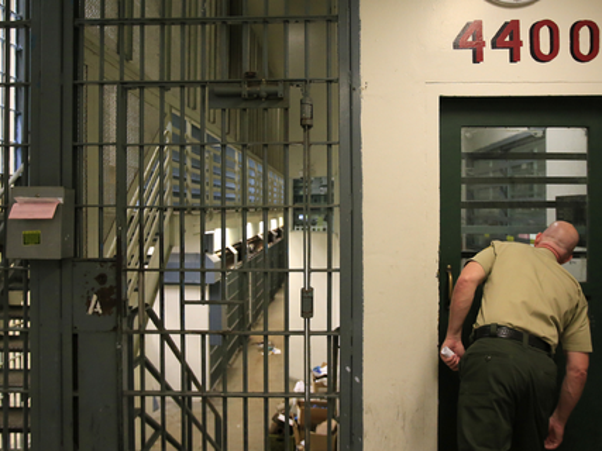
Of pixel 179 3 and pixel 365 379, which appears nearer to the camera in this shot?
pixel 365 379

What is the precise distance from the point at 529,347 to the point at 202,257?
1.70 meters

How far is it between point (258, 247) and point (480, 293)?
5.94m

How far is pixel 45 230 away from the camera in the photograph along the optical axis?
7.41ft

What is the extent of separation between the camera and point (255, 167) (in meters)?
6.89

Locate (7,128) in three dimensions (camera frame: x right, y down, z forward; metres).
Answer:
(-1.72, -0.57, 2.51)

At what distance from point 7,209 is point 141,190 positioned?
0.76m

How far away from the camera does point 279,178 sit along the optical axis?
801cm

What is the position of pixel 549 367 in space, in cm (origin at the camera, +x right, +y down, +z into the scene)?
(123, 70, 206)

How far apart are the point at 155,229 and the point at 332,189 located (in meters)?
2.55

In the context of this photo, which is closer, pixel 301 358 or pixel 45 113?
pixel 45 113

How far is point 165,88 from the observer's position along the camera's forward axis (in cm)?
233

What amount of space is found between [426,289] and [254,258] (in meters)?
4.85

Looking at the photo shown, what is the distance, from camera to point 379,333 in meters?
2.27

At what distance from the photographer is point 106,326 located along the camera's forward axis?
2.32 metres

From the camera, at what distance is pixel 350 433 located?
2.27 m

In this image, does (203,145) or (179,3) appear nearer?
(203,145)

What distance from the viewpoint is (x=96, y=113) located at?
11.0 feet

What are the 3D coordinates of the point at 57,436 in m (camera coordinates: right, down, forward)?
(-1.33, 1.15, 2.33)

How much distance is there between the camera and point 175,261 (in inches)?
185

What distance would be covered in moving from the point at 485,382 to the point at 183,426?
1.55 metres
